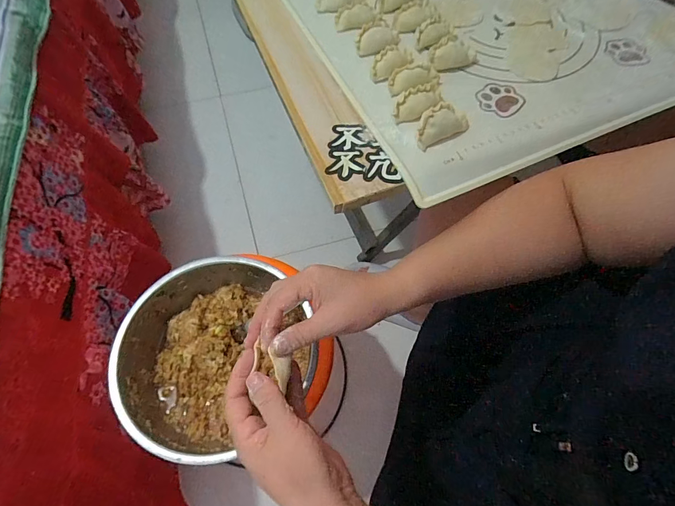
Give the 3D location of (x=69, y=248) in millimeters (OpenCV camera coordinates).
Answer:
(-382, -7, 522)

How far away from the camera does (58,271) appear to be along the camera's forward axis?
486 millimetres

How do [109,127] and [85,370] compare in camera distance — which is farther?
[109,127]

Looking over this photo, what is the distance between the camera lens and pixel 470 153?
1.187 feet

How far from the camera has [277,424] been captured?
271 mm

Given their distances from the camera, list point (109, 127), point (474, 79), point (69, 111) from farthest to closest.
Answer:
point (109, 127) → point (69, 111) → point (474, 79)

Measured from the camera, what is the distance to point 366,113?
0.38m

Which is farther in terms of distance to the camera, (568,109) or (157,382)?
(157,382)

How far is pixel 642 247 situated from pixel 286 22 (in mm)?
453

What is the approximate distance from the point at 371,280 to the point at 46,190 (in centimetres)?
48.3

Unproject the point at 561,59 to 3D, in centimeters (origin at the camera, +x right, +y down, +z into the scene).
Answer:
(26.2, -22.6, 42.7)

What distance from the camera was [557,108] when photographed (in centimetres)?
38.8

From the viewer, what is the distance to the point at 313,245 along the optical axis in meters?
0.89

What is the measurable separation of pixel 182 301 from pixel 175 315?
20mm

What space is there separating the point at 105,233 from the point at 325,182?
45.5 cm

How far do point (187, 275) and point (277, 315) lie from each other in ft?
0.71

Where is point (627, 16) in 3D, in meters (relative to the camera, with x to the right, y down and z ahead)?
(0.366, -0.298, 0.461)

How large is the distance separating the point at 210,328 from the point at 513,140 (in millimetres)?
416

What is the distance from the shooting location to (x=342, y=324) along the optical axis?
11.95 inches

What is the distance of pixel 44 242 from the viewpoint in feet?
1.58

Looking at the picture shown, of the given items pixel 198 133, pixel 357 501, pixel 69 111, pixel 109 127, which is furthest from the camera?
pixel 198 133

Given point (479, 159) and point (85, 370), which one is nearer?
point (479, 159)

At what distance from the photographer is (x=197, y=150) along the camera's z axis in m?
1.11
